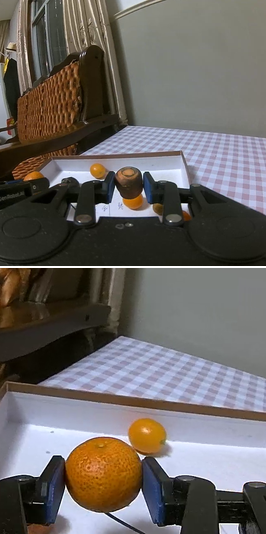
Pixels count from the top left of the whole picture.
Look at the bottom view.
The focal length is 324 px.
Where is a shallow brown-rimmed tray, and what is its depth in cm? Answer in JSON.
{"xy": [147, 402], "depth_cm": 31.3}
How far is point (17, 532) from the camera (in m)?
0.071
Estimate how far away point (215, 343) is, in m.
0.621
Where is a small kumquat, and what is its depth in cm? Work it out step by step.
Pixel: (147, 434)
Endpoints: (128, 437), (167, 437)
Apparent size = 167 - 128 = 39 px
Physical size ≈ 3.6 cm
Depth = focal length × physical size / apparent size = 324 × 3.6 / 39 = 29.9 cm
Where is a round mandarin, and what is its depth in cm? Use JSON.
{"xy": [99, 467], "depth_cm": 13.4}
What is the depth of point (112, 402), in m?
0.312
